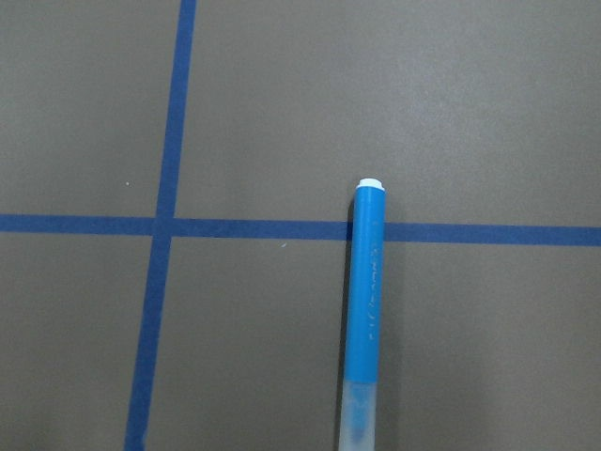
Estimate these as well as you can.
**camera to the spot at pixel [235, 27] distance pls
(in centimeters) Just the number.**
26.4

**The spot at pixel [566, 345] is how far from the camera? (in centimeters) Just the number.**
20.5

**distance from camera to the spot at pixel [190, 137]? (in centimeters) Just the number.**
24.4

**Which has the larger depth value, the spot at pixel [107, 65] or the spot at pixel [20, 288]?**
spot at pixel [107, 65]

